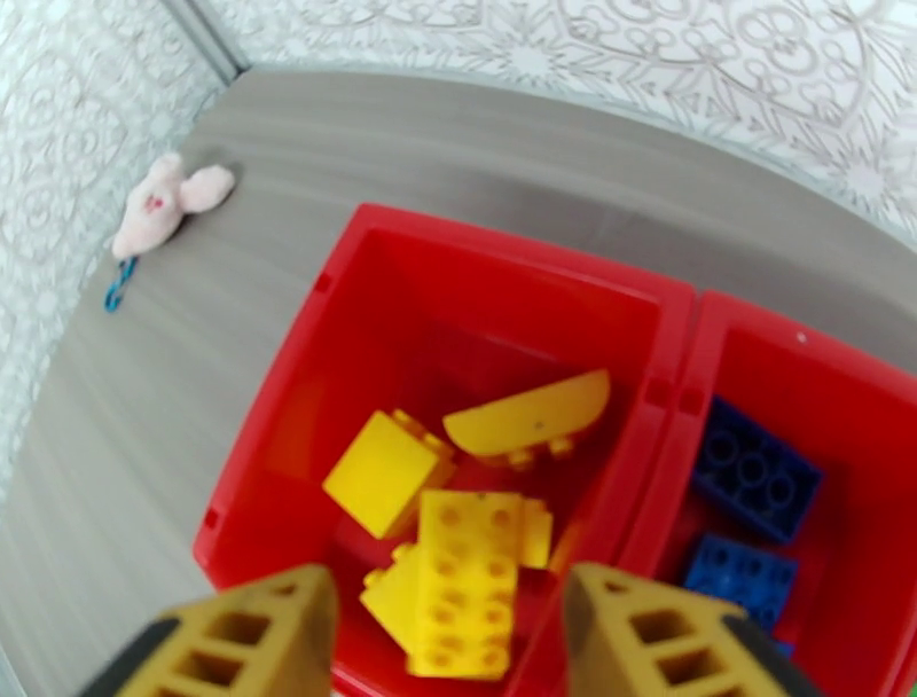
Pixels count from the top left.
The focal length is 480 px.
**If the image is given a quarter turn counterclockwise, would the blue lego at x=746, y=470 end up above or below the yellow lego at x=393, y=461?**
Above.

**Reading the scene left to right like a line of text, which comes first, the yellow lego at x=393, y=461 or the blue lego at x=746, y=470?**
The yellow lego.

